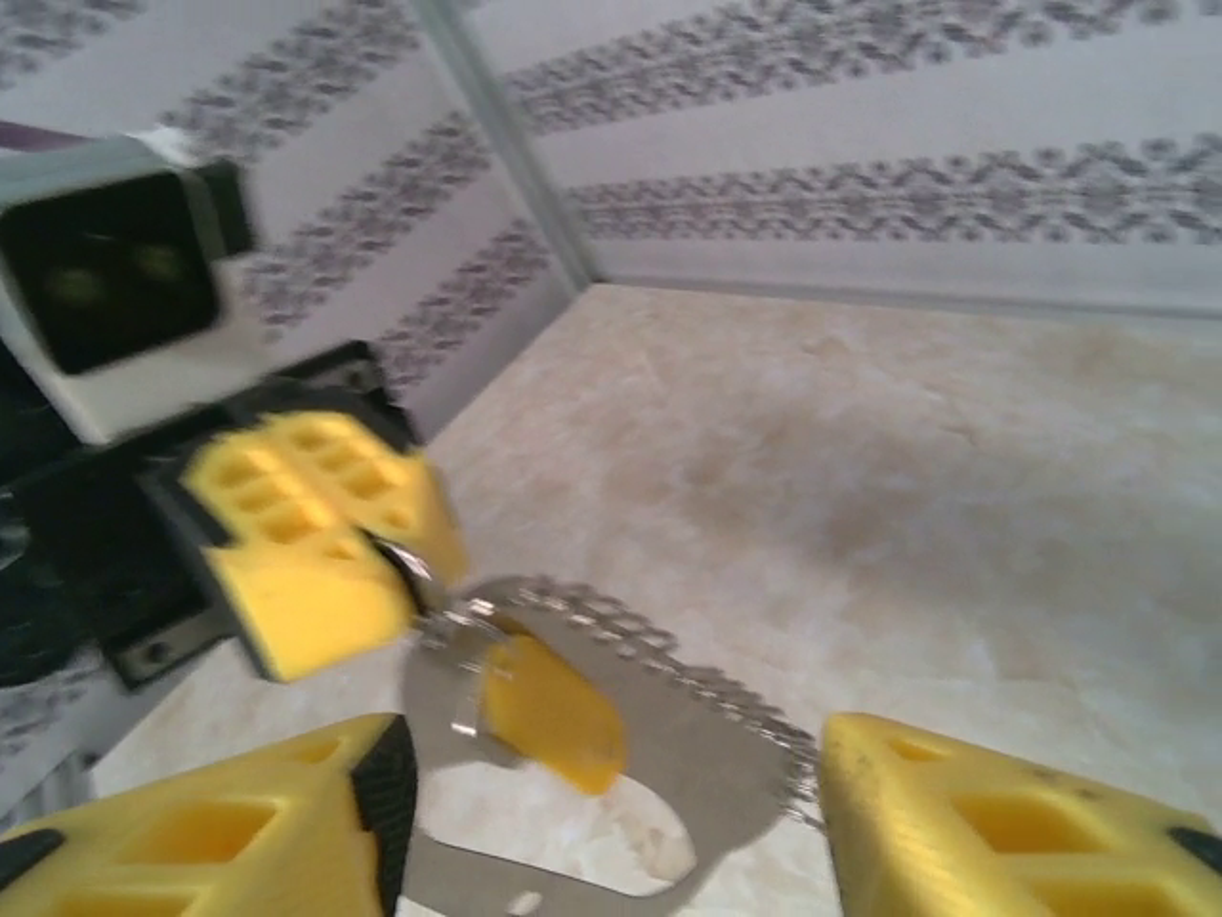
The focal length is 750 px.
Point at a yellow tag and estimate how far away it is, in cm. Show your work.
Location: (545, 711)
Edge pixels: (521, 753), (584, 678)
Apparent span = sqrt((584 - 521)^2 + (753 - 678)^2) = 98 px
Physical span: about 2.1 cm
Depth = focal length * physical span / apparent span = 750 * 2.1 / 98 = 16.1 cm
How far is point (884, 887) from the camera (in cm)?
7.3
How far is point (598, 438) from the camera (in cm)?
66.4
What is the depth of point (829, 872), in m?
0.338
